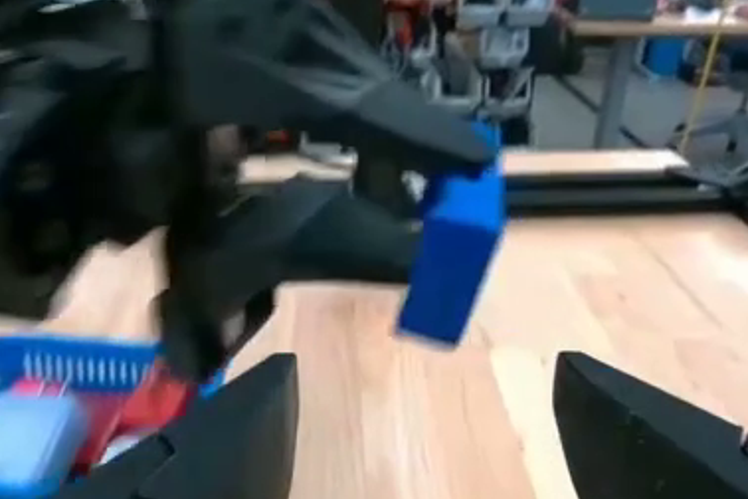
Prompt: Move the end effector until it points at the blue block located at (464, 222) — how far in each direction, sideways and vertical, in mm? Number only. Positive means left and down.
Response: (-12, -14)

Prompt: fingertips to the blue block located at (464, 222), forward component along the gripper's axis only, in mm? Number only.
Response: 43

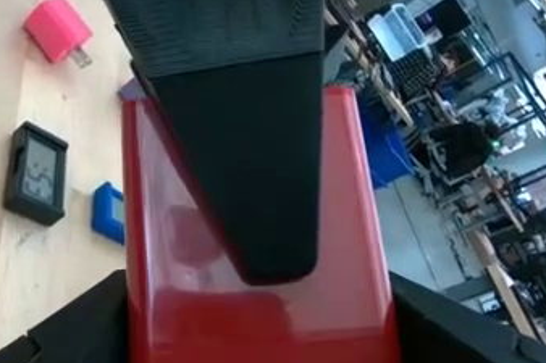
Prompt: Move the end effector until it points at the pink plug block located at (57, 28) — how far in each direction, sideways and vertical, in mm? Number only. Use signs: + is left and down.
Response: (+121, -38)

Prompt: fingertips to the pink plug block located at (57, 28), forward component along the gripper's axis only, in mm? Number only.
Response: 319

